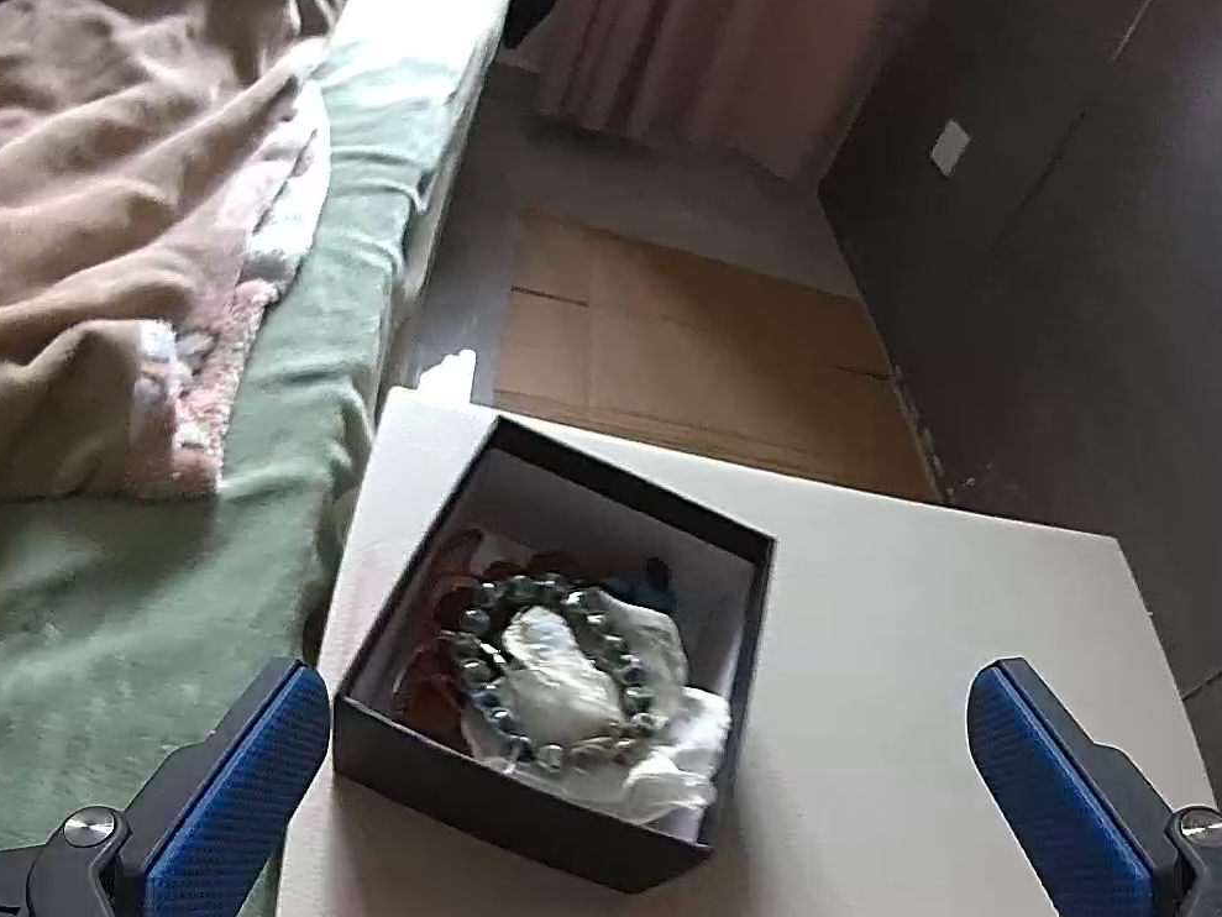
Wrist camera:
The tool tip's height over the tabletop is 12 centimeters.
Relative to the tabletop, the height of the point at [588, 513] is 4 centimeters.
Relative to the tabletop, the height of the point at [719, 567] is 4 centimeters.
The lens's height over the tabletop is 23 centimeters.
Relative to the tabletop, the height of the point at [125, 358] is 4 centimeters.
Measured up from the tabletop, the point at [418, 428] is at 0 centimeters.
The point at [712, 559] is 4 centimeters above the tabletop.
